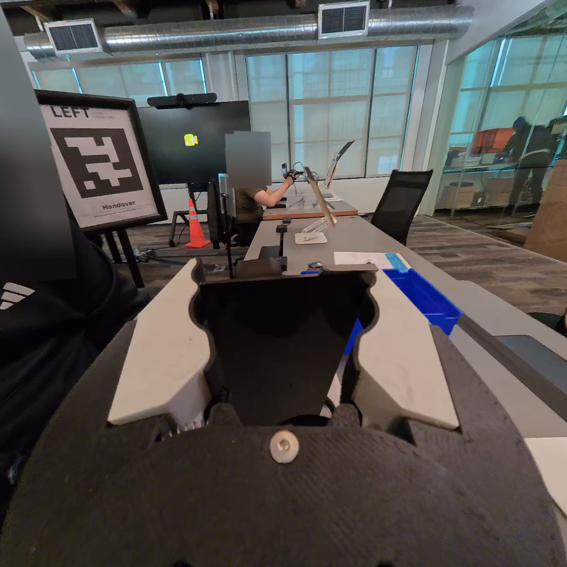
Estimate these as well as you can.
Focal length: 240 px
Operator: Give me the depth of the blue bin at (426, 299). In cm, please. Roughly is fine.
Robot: 52 cm.
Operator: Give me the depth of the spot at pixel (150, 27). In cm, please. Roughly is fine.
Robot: 338 cm.
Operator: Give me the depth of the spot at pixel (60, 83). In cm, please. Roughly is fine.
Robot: 401 cm.
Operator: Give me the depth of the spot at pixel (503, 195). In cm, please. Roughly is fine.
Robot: 433 cm.
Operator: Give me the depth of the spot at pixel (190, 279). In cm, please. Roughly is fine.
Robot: 11 cm.
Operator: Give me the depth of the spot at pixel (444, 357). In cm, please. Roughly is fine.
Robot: 7 cm.
